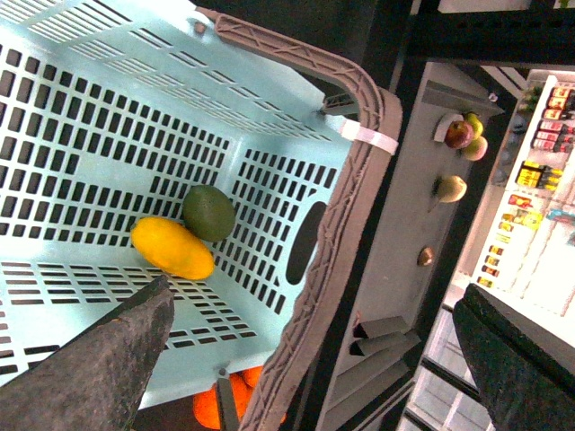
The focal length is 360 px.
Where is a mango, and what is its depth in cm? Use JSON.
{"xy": [173, 248], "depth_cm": 42.1}
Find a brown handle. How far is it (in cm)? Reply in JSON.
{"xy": [332, 243], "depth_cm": 21.3}
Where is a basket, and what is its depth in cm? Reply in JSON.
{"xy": [90, 108], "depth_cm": 36.1}
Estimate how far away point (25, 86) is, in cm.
32.0
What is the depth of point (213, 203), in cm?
44.6
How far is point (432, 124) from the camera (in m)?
0.943
